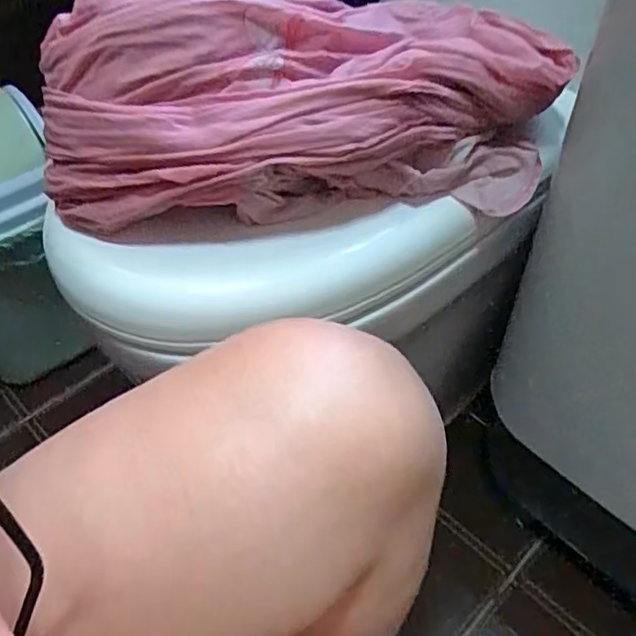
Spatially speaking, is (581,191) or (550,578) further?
(550,578)

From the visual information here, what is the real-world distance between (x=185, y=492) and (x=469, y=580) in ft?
1.869

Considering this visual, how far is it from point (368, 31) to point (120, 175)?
20.1cm

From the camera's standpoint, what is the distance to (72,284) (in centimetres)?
46.0

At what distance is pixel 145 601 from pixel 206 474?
0.209 ft

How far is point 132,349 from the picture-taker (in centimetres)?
45.6

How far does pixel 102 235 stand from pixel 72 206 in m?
0.029

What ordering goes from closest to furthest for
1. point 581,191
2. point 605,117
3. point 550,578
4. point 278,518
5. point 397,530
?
point 278,518 < point 397,530 < point 605,117 < point 581,191 < point 550,578

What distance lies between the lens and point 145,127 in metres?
0.394

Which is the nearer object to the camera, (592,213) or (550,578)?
(592,213)

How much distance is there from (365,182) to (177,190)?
5.32 inches

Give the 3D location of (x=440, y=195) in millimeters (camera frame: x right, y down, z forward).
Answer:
(92, -92, 468)

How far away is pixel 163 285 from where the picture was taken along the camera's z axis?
43.2cm

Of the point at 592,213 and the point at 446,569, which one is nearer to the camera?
the point at 592,213

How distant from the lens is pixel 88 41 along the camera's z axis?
1.298ft

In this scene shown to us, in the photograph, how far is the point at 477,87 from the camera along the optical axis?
0.430 meters

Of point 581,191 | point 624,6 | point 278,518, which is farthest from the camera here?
point 581,191

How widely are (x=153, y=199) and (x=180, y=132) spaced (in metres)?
0.048

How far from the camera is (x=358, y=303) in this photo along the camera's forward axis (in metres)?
0.445

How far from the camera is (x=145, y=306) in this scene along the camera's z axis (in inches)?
17.13

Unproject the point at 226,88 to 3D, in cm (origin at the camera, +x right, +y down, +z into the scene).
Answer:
(-5.7, -14.2, 38.1)

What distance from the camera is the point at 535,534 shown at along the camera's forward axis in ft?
2.396

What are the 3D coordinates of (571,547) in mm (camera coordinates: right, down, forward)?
(288, 262, 712)
